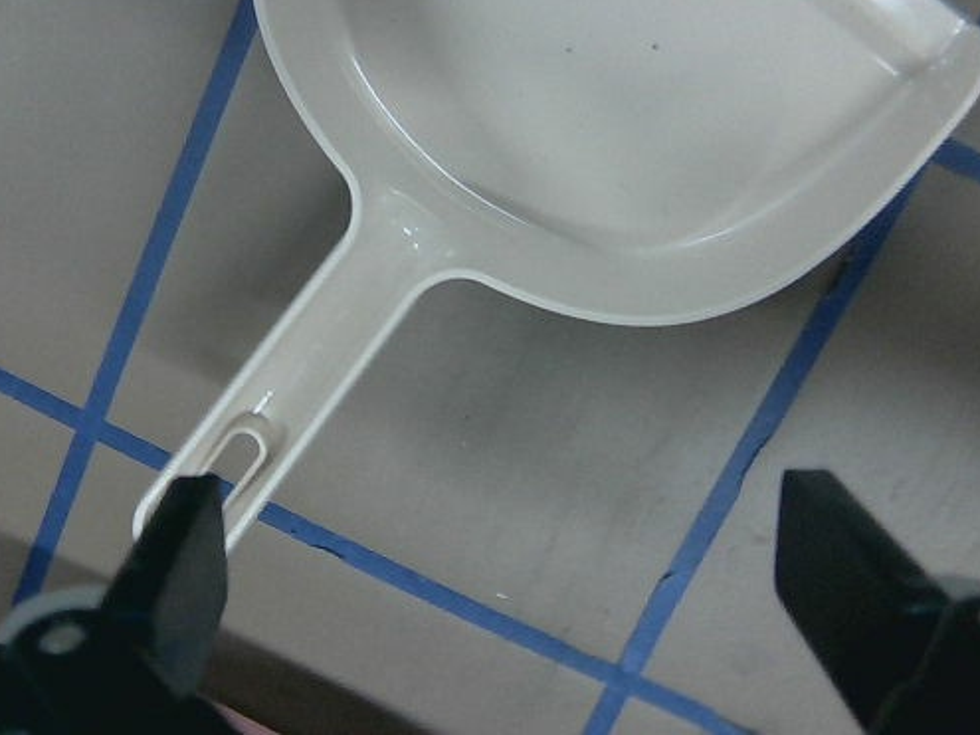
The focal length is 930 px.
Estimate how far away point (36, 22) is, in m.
0.35
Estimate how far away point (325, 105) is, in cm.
33.0
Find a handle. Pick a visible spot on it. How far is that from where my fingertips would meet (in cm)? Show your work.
Where the fingertips would meet: pixel (500, 482), depth ≈ 15.9 cm
Handle: pixel (389, 258), depth ≈ 32.0 cm
Ahead = object depth - fingertip depth = 32.0 - 15.9 = 16.1 cm
Right of the fingertips ≈ -2.7 cm
Down from the fingertips ≈ -3.8 cm
Straight-line distance = sqrt(ahead^2 + right^2 + down^2) = sqrt(16.1^2 + (-2.7)^2 + (-3.8)^2) = 16.8 cm
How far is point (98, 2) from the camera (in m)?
0.35
